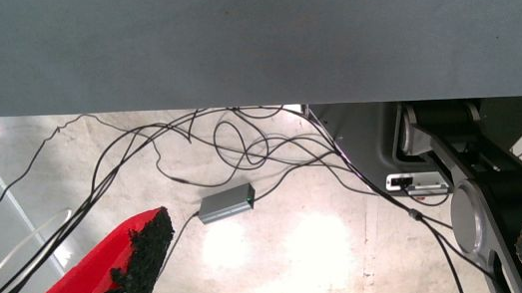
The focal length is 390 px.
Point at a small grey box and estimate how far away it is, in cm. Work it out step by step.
Pixel: (234, 201)
Opposite edges: (198, 212), (253, 194)
Size in pixels = √((253 − 198)² + (212 − 194)²) = 58 px
True size ≈ 22.0 cm
Depth = focal length × true size ÷ size in pixels = 390 × 22.0 ÷ 58 = 147.9 cm
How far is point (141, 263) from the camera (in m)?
0.081
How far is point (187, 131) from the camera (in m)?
1.318
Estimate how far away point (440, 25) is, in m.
0.222
